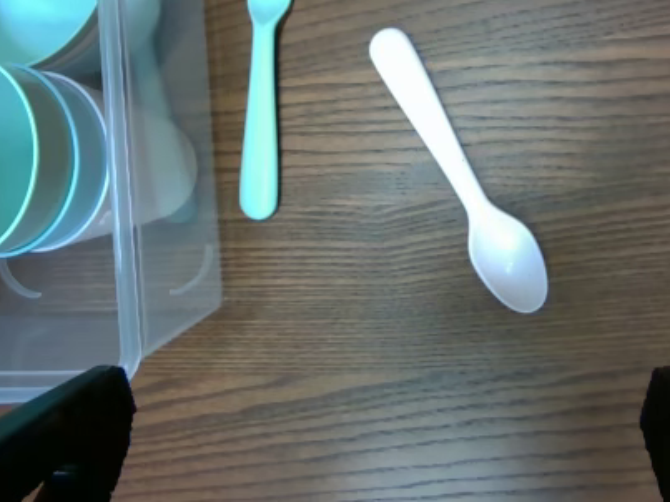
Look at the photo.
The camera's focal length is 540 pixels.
[INFO] the white spoon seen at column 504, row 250 forward offset from the fingertips along the gripper's pointing direction: 16.1 cm
[INFO] L/R of the white spoon w.r.t. gripper: right
[INFO] the container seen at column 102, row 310 left/right of gripper: left
